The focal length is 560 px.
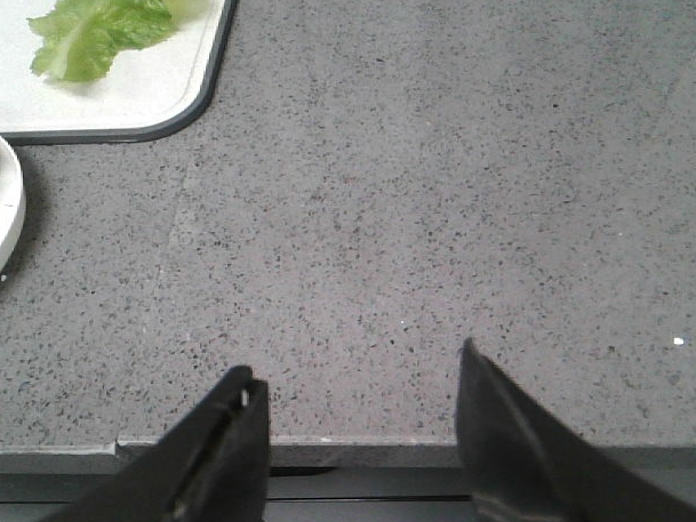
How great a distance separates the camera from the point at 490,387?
3.80 inches

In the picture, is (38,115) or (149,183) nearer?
(149,183)

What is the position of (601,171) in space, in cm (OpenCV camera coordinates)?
(14.9, -5.2, 33.1)

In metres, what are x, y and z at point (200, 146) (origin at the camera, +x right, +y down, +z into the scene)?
(-0.096, -0.075, 0.366)

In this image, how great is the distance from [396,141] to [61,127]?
22.3 cm

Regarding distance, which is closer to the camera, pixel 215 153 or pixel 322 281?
pixel 322 281

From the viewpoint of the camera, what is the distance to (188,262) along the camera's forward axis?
315 millimetres

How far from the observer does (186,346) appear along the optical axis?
11.26 inches

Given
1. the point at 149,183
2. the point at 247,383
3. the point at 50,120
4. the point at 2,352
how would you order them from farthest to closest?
the point at 50,120 > the point at 149,183 > the point at 2,352 > the point at 247,383

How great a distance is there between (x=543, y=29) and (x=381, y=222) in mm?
211

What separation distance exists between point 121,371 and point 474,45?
31.8cm

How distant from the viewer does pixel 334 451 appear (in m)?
0.258

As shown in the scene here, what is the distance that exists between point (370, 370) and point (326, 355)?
23mm

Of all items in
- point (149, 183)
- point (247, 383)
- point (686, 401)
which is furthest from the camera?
point (149, 183)

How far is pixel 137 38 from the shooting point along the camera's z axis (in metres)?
0.421

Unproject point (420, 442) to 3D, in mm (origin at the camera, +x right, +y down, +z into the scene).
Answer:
(32, 80, 252)

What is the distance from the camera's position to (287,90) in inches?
15.43

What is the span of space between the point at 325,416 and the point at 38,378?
14.5cm

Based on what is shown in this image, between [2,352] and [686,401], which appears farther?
[2,352]

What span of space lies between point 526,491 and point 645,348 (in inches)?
9.07

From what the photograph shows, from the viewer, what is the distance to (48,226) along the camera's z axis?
0.337 metres

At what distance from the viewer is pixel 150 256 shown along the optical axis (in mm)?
319

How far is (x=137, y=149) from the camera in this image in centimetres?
36.9
